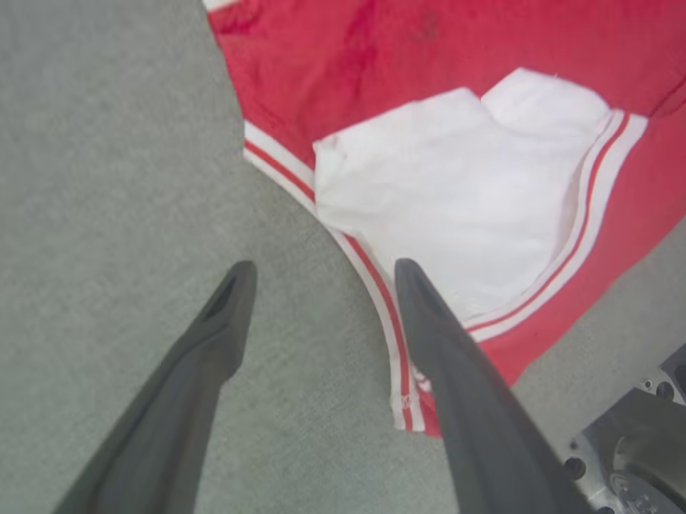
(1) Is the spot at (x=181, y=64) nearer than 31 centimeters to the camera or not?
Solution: yes
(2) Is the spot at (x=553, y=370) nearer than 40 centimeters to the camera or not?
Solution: yes
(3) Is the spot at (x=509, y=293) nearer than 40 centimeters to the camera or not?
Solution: yes
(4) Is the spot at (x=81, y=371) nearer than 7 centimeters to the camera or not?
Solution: no
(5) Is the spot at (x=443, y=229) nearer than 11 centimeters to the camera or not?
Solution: no
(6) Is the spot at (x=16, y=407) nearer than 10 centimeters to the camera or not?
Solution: no
